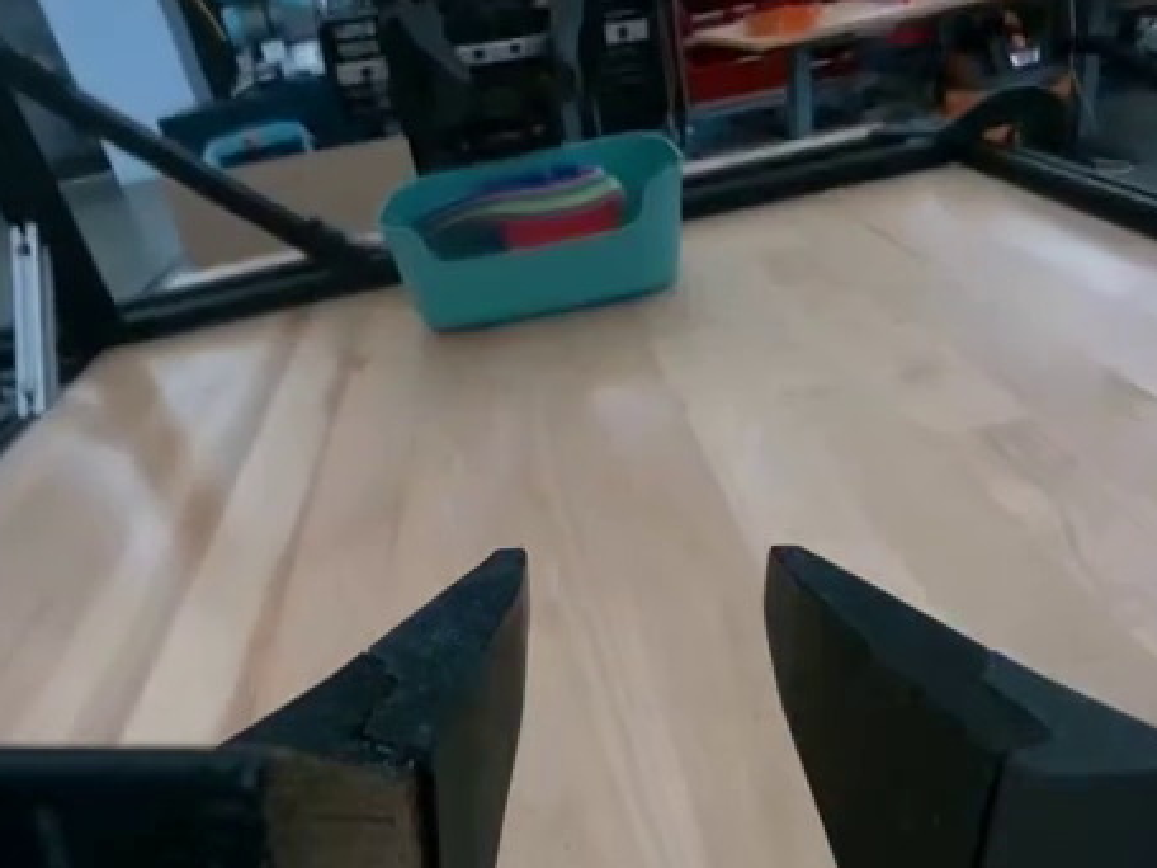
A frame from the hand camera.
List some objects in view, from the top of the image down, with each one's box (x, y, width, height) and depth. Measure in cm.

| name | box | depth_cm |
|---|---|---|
| orange object | [743, 3, 79, 33] | 268.0 |
| teal plastic basket | [381, 132, 299, 198] | 51.1 |
| cardboard box | [162, 137, 252, 135] | 209.8 |

